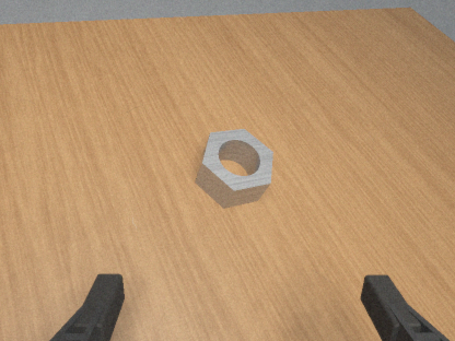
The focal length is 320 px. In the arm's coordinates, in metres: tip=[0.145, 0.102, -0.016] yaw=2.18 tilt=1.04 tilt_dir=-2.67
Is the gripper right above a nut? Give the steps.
Nut: at (242, 154)
Spot straight below the gripper: (213, 313)
Error right in the image ≈ 0.013 m
Error up in the image ≈ 0.085 m
Image right, in the arm's axes = (cos(yaw), sin(yaw)) = (cos(2.18), sin(2.18)) = (-0.572, 0.820)
Image up, in the arm's axes = (-sin(yaw), cos(yaw)) = (-0.820, -0.572)
Move = error right × image right + error up × image up = 0.013 × (-0.572, 0.820) + 0.085 × (-0.820, -0.572) = (-0.077, -0.038) m
Goal = tip + move = (0.145, 0.102) + (-0.077, -0.038) = (0.068, 0.064) m
Distance to move = √((-0.077)² + (-0.038)²) = 0.086 m
Lined up (within 0.02 m)? 0.086 ≥ 0.02, so no
